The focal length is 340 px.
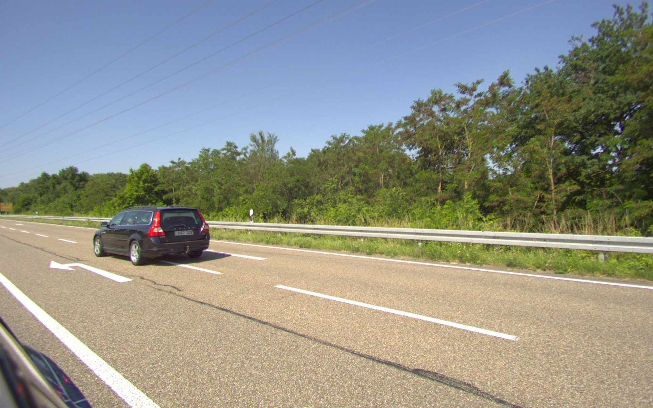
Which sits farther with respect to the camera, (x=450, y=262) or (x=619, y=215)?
(x=619, y=215)

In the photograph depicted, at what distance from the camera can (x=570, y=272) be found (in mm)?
6896

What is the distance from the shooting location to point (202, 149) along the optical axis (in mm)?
34693

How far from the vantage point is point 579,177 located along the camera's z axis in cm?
1999

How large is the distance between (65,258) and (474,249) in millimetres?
11747

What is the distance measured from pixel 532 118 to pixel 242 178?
27.2m

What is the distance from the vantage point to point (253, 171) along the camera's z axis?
3185cm

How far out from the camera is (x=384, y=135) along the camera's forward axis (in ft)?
71.9

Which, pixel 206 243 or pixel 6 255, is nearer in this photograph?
pixel 206 243

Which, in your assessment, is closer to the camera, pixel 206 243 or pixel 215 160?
pixel 206 243

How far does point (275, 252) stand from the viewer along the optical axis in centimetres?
1065

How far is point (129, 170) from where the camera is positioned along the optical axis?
3818 centimetres

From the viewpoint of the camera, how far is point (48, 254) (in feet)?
37.9

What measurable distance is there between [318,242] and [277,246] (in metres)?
1.80

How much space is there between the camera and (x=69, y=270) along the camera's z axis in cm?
832

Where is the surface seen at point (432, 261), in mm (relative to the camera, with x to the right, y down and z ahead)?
(2820, 1454, 8617)

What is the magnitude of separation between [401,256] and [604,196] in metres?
14.2

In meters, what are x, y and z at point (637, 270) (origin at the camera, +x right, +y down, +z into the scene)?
(5.89, 1.23, 6.33)

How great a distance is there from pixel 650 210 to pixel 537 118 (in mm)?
7410

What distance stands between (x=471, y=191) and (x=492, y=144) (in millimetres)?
2901

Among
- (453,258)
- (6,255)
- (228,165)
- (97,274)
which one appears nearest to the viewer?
(97,274)

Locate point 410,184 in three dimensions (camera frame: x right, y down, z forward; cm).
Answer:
(631, -125, 2410)

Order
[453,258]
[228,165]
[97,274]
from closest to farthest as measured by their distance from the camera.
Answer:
[97,274] < [453,258] < [228,165]
